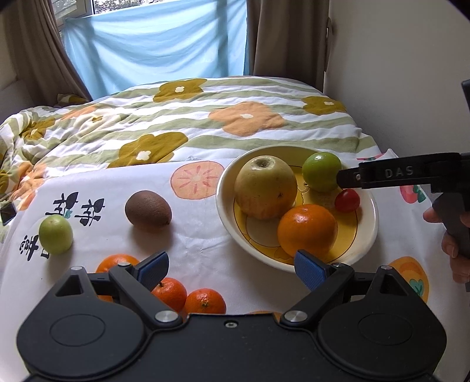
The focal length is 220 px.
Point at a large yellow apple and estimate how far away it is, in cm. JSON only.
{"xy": [265, 188], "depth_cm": 21.9}
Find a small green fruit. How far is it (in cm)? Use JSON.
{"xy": [55, 233], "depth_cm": 20.9}
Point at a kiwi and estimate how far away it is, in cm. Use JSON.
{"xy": [148, 208], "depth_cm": 24.0}
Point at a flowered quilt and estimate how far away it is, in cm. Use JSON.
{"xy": [205, 117], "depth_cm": 79.5}
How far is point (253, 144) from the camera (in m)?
0.68
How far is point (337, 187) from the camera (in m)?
0.27
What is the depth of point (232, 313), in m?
0.19
